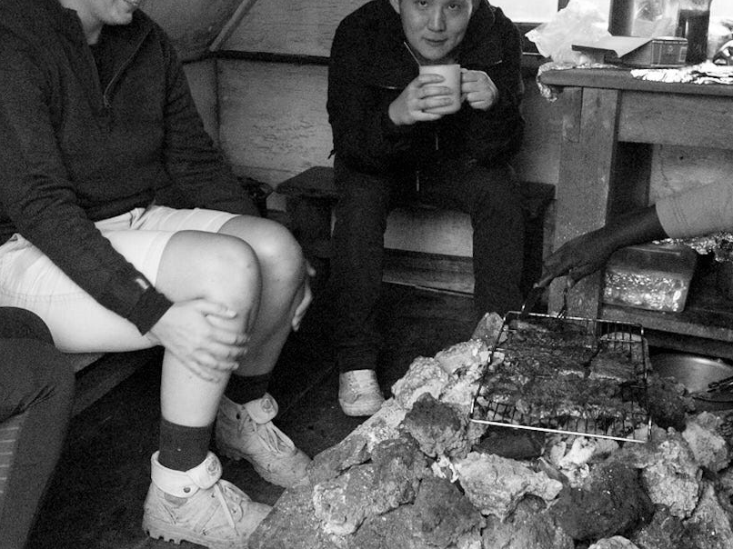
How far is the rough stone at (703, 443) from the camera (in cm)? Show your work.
Edges: (695, 418), (723, 469)
True size ≈ 12.6 cm
Apparent size = √((723 - 695)² + (469 - 418)²) = 58 px
Focal length ≈ 1110 px
Depth = focal length × true size / apparent size = 1110 × 12.6 / 58 = 241.1 cm
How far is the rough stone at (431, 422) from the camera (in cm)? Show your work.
Edges: (414, 403), (463, 454)
True size ≈ 15.7 cm
Apparent size = √((463 - 414)² + (454 - 403)²) = 71 px
Depth = focal length × true size / apparent size = 1110 × 15.7 / 71 = 245.5 cm
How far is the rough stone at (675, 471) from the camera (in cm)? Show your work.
Edges: (675, 433), (675, 516)
True size ≈ 17.2 cm
Apparent size = 516 - 433 = 83 px
Depth = focal length × true size / apparent size = 1110 × 17.2 / 83 = 230.0 cm
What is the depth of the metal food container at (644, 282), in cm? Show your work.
Edges: (604, 274), (694, 274)
True size ≈ 26.6 cm
Apparent size = 694 - 604 = 90 px
Depth = focal length × true size / apparent size = 1110 × 26.6 / 90 = 328.1 cm
